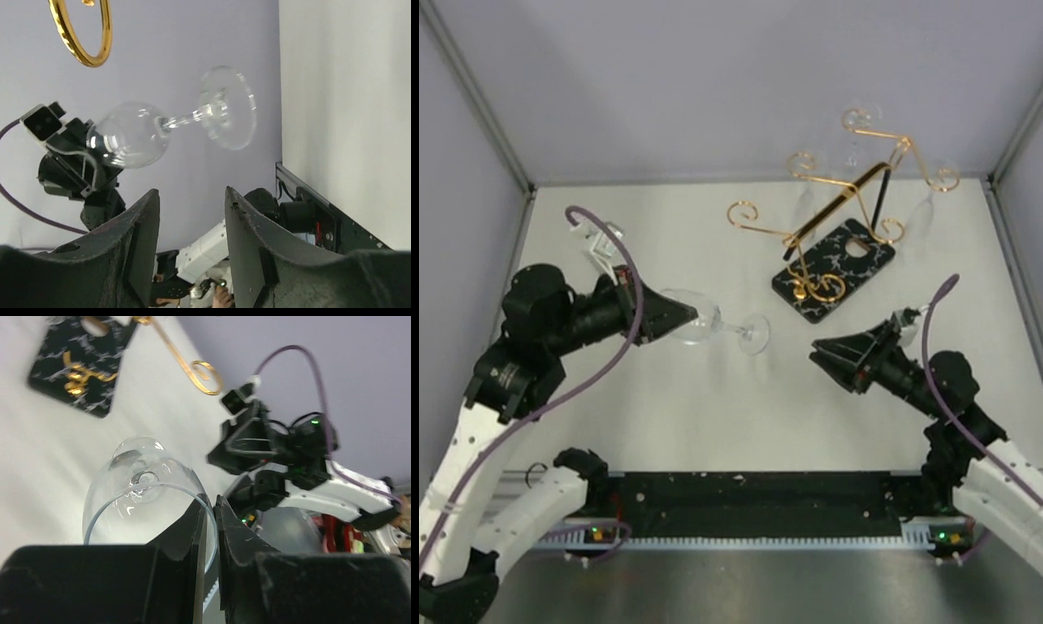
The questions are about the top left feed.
How far is the point at (384, 173) beyond the point at (387, 283) as seen from the camera? Roughly is fine. Don't use digits.
Answer:
thirty centimetres
The point at (116, 102) is how far from the camera? Roughly is fine. Don't use digits.
Answer:
eighty-one centimetres
how far between the point at (328, 59) and the point at (186, 62)
Roughly is fine. Don't use digits.
Answer:
forty-four centimetres
Say how much deeper the point at (283, 47) sits than the point at (328, 59). Roughly is fine. Don't use digits.
Answer:
twenty-five centimetres
Does the point at (311, 185) fall at a range of less than 100 centimetres from the camera? (yes/no)
Answer:
yes
How far from the camera would you say the point at (186, 62) is? Roughly is fine. Don't use digits.
Answer:
seventy-nine centimetres
